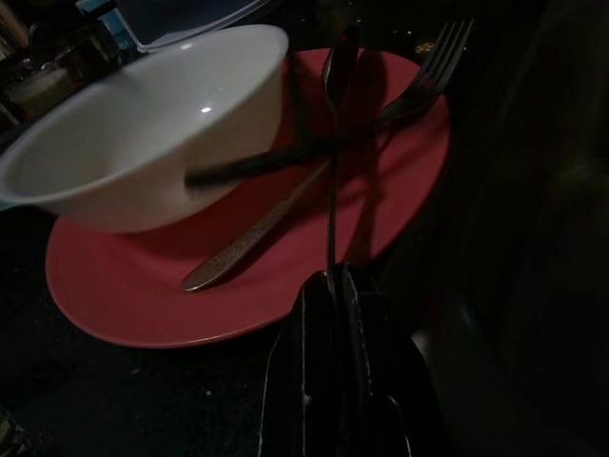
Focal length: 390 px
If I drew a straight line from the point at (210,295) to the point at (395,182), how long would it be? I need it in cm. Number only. 8.6
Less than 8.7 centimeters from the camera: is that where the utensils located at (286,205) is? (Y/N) N
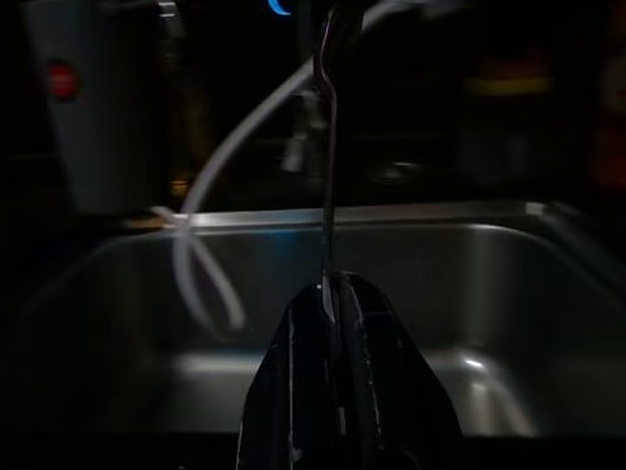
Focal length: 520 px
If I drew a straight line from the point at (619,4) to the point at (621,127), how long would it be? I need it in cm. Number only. 12.1
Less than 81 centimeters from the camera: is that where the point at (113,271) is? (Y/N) Y
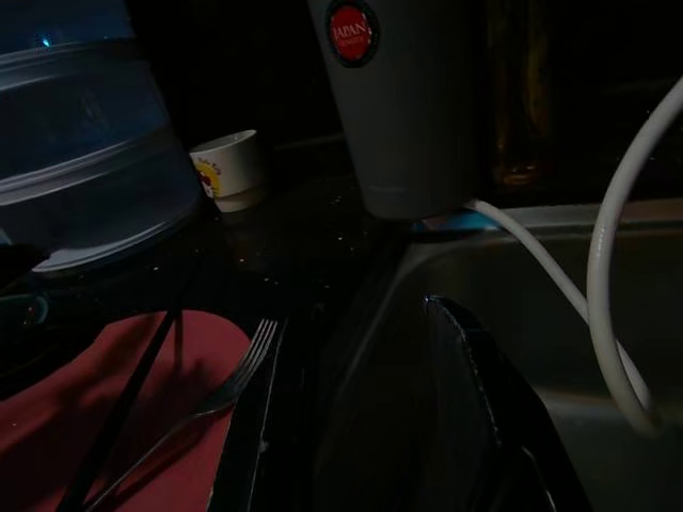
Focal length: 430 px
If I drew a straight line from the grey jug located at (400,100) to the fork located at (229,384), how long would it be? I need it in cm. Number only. 24.1
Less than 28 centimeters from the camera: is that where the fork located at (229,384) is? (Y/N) Y
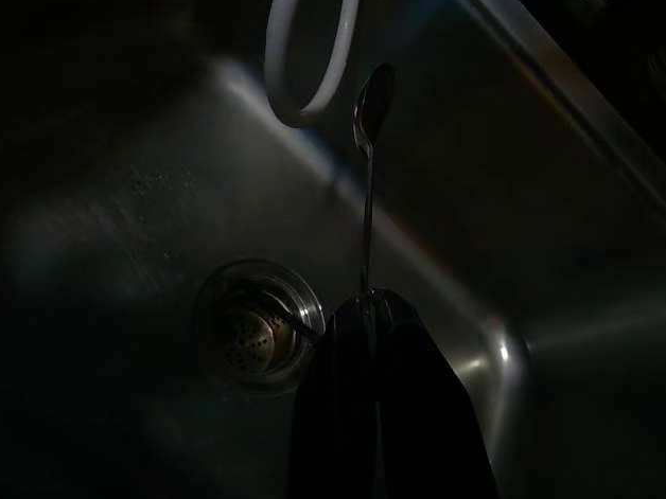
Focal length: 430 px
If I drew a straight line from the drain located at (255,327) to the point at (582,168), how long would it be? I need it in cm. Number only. 26.2
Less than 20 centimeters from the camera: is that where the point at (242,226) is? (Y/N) N
